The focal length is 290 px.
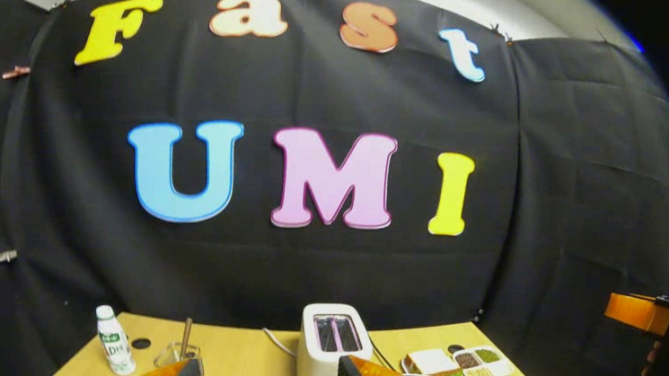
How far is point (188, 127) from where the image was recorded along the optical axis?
73.5 cm

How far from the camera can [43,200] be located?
587 millimetres

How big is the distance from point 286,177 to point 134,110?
0.519m

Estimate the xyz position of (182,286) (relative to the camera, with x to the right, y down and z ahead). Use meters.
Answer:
(-0.466, 0.342, 0.765)

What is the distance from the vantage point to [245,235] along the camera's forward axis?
0.797 meters

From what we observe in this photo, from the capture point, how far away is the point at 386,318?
92.0cm

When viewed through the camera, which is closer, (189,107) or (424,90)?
(189,107)

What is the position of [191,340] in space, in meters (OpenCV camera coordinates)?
(-0.366, 0.455, 0.601)

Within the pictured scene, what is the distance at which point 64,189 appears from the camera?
0.610m

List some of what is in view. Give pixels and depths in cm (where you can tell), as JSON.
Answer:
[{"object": "white toaster", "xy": [331, 352], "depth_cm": 44.8}, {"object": "small bottle", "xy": [114, 341], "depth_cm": 37.6}, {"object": "glass", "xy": [174, 353]}]

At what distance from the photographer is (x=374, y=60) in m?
0.830

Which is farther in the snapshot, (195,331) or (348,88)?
(348,88)

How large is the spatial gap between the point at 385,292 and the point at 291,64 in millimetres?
865

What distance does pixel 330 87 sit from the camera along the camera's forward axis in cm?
81.0

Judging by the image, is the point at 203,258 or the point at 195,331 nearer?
the point at 195,331

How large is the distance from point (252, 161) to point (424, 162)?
1.703 ft

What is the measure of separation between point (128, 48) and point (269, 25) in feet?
1.505

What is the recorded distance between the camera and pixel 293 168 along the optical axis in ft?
2.654
